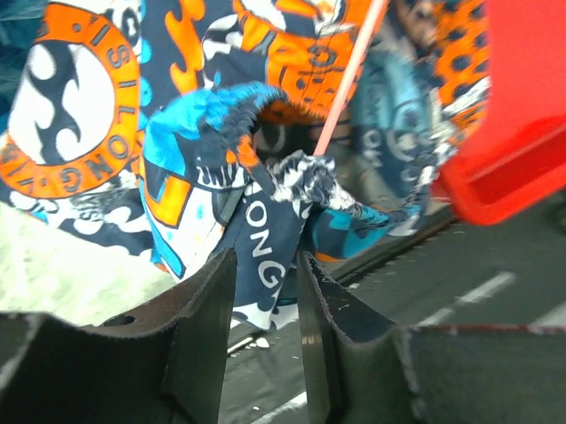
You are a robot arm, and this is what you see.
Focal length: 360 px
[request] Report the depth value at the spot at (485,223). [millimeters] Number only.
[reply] 239
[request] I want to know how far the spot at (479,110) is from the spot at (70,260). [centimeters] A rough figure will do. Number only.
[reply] 33
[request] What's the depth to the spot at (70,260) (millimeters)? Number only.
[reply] 313
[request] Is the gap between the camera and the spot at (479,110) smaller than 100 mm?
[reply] Nope
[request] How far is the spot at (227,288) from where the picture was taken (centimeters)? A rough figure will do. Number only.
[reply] 13
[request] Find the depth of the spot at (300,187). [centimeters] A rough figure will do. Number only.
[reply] 13
